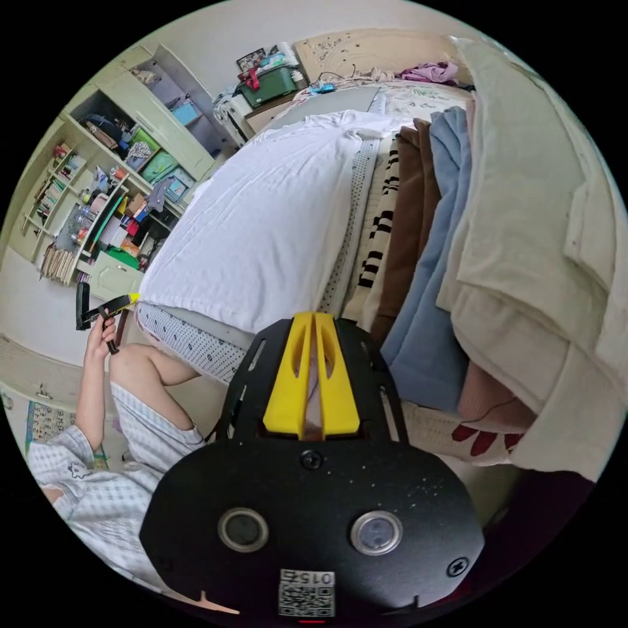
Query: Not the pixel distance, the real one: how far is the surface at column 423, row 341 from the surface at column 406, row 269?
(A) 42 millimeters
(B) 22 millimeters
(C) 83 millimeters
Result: (C)
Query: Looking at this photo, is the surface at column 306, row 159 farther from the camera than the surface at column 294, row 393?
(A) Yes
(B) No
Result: (A)
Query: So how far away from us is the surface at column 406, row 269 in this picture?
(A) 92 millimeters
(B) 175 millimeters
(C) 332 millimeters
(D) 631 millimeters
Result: (B)
